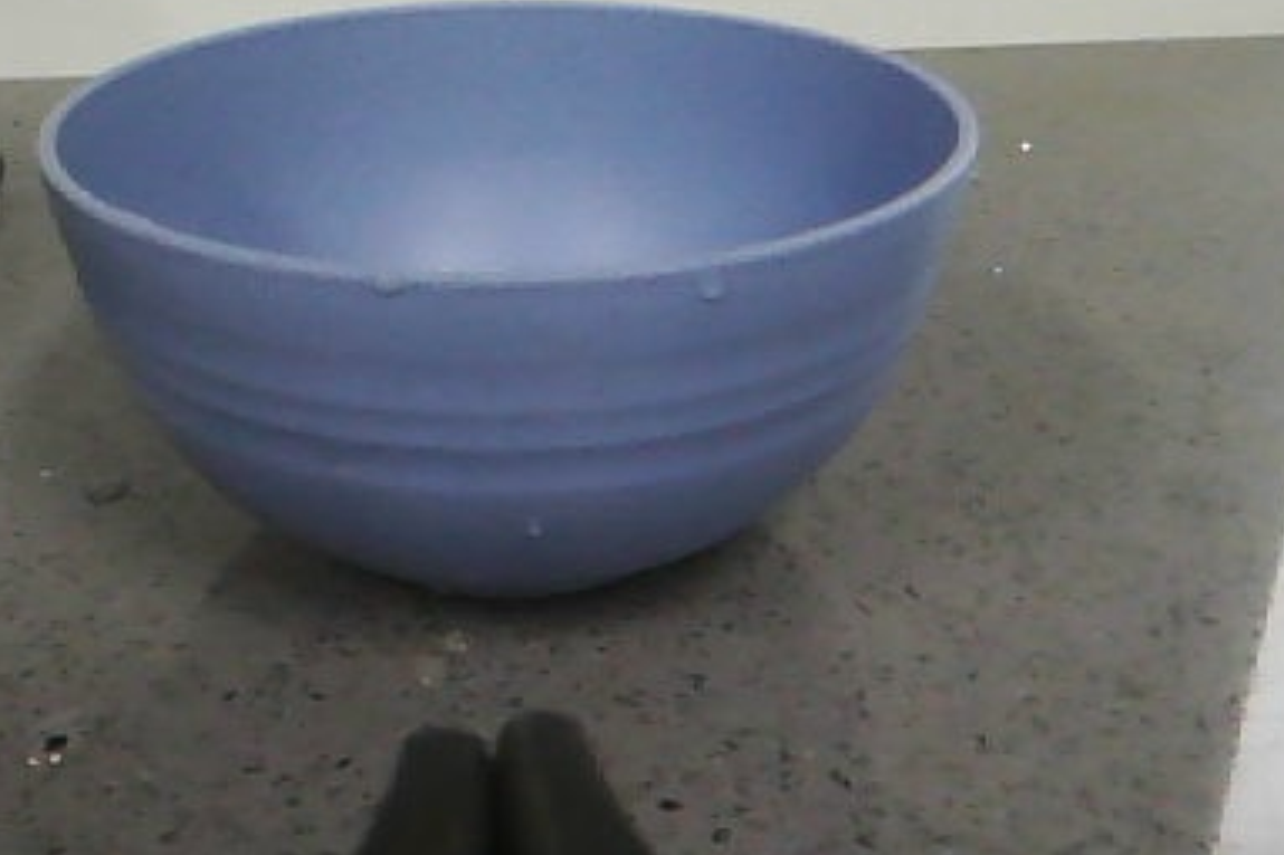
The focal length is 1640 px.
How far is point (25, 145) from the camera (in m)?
0.490
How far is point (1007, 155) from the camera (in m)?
0.475
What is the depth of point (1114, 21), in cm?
59.7
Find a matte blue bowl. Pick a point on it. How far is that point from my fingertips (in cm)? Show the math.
Where the fingertips would meet: at (518, 843), depth ≈ 11.7 cm
Matte blue bowl: at (507, 296), depth ≈ 19.6 cm
Forward = object depth − fingertip depth = 19.6 − 11.7 = 7.9 cm
Right of the fingertips ≈ -0.1 cm
Down from the fingertips ≈ -4.4 cm
Distance = √(forward² + right² + down²) = √(7.9² + (-0.1)² + (-4.4)²) = 9.0 cm
